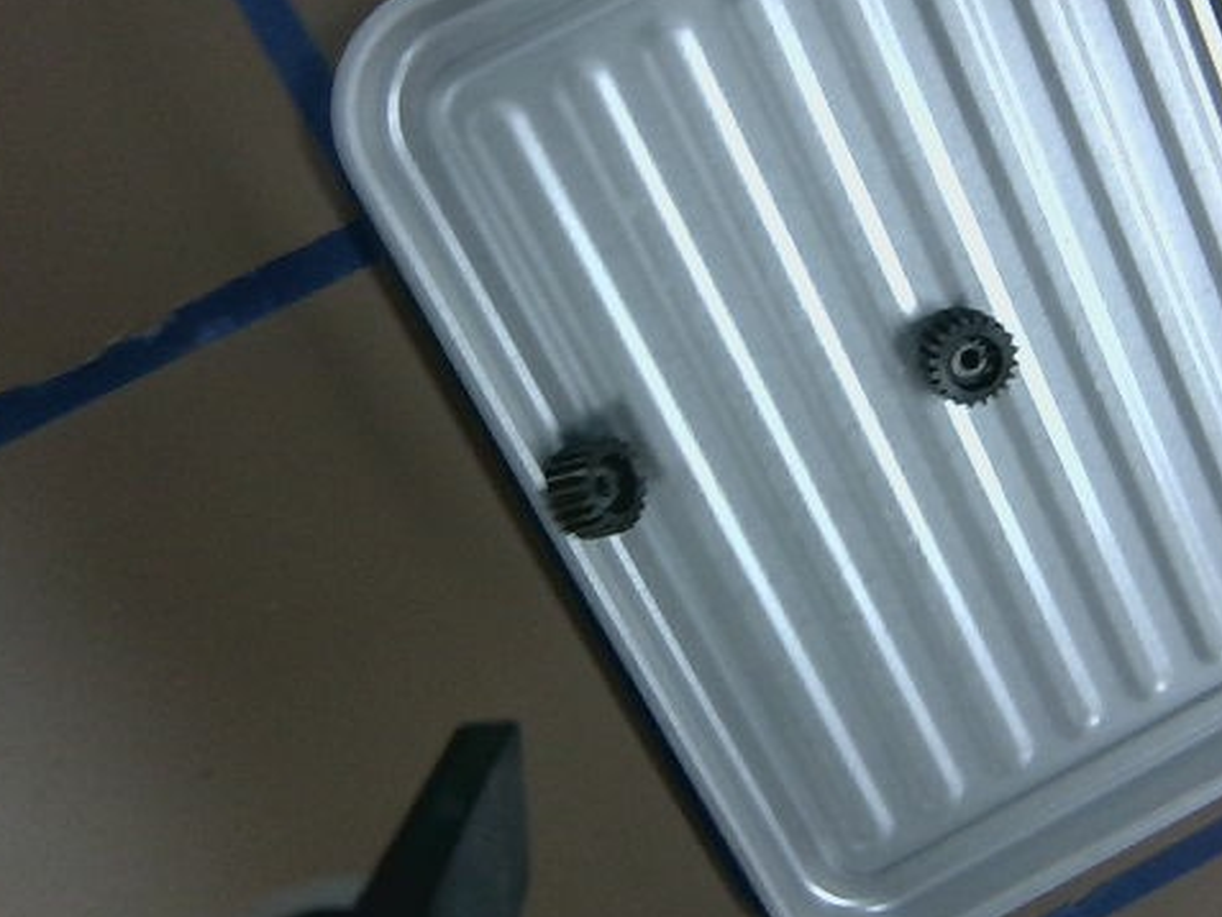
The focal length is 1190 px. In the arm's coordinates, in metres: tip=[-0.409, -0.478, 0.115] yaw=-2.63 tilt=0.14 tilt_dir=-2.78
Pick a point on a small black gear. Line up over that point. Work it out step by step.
Small black gear: pixel (969, 352)
Where the gripper would land: (767, 490)
Offset right in the image ~ 0.048 m
Offset up in the image ~ 0.033 m
Image right, in the arm's axes = (cos(yaw), sin(yaw)) = (cos(-2.63), sin(-2.63)) = (-0.872, -0.490)
Image up, in the arm's axes = (-sin(yaw), cos(yaw)) = (0.490, -0.872)
Move = offset right * image right + offset up * image up = 0.048 * (-0.872, -0.490) + 0.033 * (0.490, -0.872) = (-0.026, -0.052) m
Target = tip + move = (-0.409, -0.478) + (-0.026, -0.052) = (-0.435, -0.530) m
Length of the move = sqrt((-0.026)**2 + (-0.052)**2) = 0.058 m
Lined up to begin with (within 0.02 m)? 0.058 >= 0.02, so no
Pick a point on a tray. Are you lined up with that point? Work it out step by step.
Tray: pixel (946, 37)
Where the gripper would land: (767, 490)
Offset right in the image ~ 0.043 m
Offset up in the image ~ 0.105 m
Image right, in the arm's axes = (cos(yaw), sin(yaw)) = (cos(-2.63), sin(-2.63)) = (-0.872, -0.490)
Image up, in the arm's axes = (-sin(yaw), cos(yaw)) = (0.490, -0.872)
Move = offset right * image right + offset up * image up = 0.043 * (-0.872, -0.490) + 0.105 * (0.490, -0.872) = (0.014, -0.113) m
Target = tip + move = (-0.409, -0.478) + (0.014, -0.113) = (-0.395, -0.591) m
Length of the move = sqrt(0.014**2 + (-0.113)**2) = 0.114 m
Lined up (within 0.02 m)? 0.114 >= 0.02, so no
